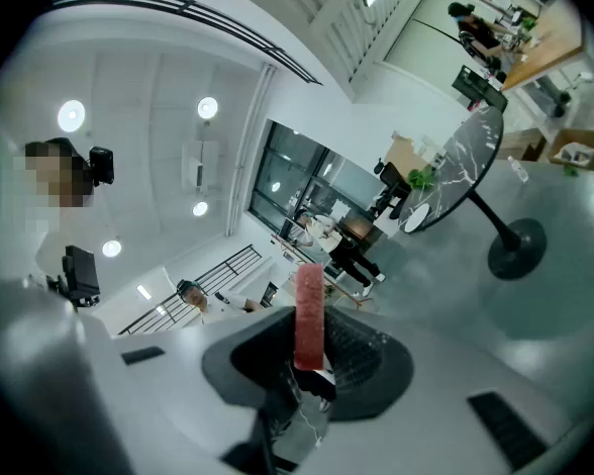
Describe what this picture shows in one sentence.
A tilted wide-angle view from a gripper holding a reddish block in a bright, white indoor space with several people, tables and ceiling lights.

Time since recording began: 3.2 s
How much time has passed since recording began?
3.2 seconds

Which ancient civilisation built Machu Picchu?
The Inca

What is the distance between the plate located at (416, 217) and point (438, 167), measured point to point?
39 cm.

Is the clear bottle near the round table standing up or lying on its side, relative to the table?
It looks upright, pointing the same way as the table's stand.

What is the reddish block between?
It is between the two dark jaws of the gripper.

